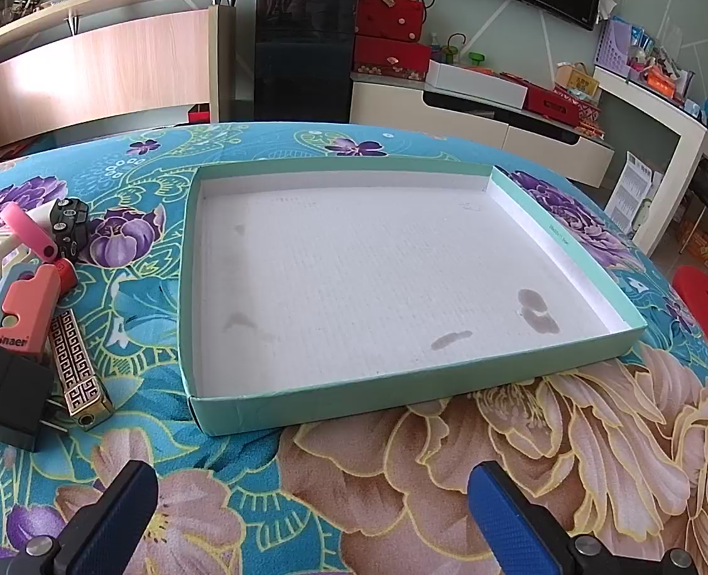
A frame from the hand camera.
Q1. What's the depth to the teal cardboard tray located at (570,357), in cm?
A1. 20.0

Q2. From this vantage point, how far off is the spot at pixel (70,161), in cm?
A2. 37.3

Q3. Is the distance from the camera to the spot at pixel (575,122) smaller than the distance from the camera to the small black toy car located at (68,225)? True or false?
A3. False

Q4. What depth would a depth sensor at the camera report for the spot at pixel (590,216), in cm?
A4. 41.4

